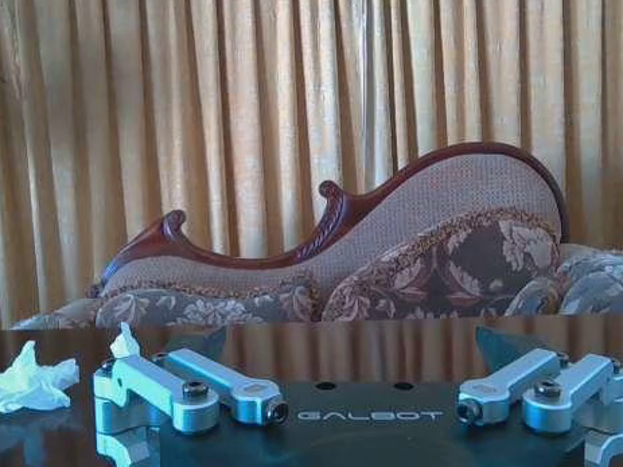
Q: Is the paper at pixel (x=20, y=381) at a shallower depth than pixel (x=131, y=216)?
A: Yes
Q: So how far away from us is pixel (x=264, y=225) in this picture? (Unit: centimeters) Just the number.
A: 240.4
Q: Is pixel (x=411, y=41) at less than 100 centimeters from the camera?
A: No
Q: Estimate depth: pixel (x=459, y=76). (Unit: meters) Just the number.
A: 2.299
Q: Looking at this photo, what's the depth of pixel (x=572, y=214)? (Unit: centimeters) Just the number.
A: 229.7
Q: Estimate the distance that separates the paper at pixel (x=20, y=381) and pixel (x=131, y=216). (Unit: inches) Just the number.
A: 84.0
